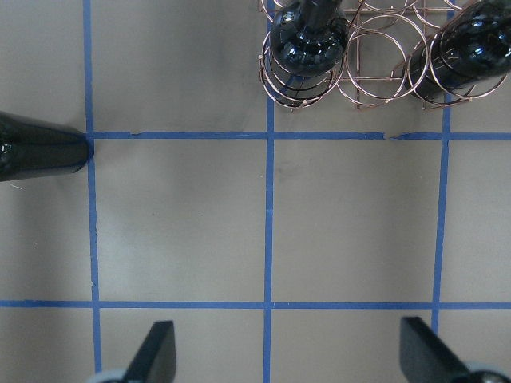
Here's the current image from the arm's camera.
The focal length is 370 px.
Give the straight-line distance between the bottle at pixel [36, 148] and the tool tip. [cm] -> About 34.1 centimeters.
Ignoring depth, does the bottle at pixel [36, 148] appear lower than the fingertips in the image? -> No.
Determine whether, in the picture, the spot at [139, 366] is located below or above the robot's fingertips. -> Below.
